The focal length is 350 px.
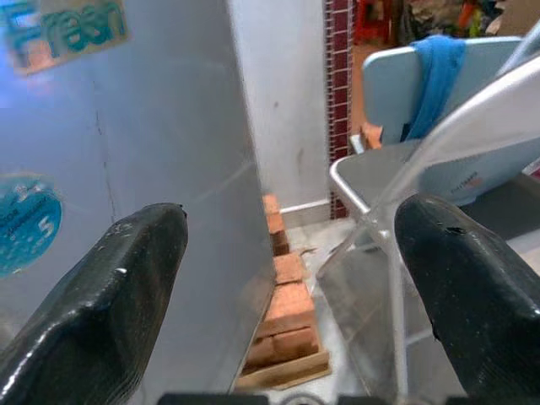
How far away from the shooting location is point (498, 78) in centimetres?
35.9

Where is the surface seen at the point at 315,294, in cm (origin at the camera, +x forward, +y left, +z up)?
(102.4, -13.1, -27.0)

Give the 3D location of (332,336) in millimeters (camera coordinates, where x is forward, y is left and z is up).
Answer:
(915, -162, -354)

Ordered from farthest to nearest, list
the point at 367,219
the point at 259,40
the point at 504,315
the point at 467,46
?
the point at 259,40, the point at 467,46, the point at 367,219, the point at 504,315

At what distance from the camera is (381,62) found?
0.77 metres

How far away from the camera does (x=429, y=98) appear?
79.6 centimetres

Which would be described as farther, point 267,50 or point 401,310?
point 267,50

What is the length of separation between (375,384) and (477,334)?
86.7 centimetres

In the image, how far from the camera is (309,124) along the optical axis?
1.05 meters

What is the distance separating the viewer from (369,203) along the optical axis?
698 millimetres

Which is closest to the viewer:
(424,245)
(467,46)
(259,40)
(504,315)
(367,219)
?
(504,315)

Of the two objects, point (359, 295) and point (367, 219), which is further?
point (359, 295)

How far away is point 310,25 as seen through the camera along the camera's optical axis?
2.937 ft

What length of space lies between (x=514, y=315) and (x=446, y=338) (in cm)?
2.2

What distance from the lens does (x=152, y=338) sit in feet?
0.26

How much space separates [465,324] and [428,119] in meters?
0.87

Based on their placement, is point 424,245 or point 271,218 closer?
point 424,245

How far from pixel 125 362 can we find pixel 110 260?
0.02m

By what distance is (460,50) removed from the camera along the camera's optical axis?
2.439 ft

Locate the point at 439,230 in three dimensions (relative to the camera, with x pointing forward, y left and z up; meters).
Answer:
(0.081, -0.040, -0.007)

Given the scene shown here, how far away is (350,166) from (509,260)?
2.513ft

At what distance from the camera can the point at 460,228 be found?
0.08m

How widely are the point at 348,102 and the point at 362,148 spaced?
177mm
